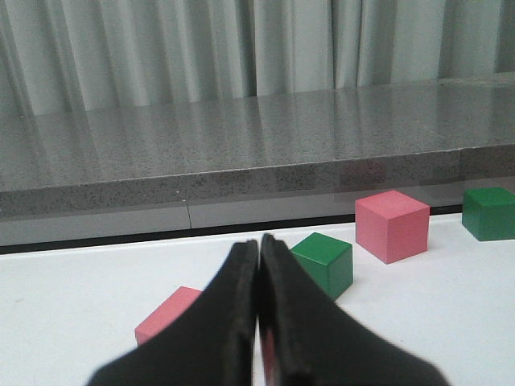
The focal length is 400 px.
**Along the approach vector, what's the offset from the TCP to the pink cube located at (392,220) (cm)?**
29.8cm more.

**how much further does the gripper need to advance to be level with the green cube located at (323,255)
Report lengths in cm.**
Around 24.9cm forward.

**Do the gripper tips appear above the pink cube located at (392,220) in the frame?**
No.

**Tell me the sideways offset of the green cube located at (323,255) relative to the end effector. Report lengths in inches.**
That's 2.7in right.

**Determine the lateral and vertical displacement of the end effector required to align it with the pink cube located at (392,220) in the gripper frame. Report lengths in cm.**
Move 15.4cm right and 12.9cm down.

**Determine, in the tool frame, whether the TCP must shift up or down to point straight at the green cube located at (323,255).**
It's down in the gripper's frame.

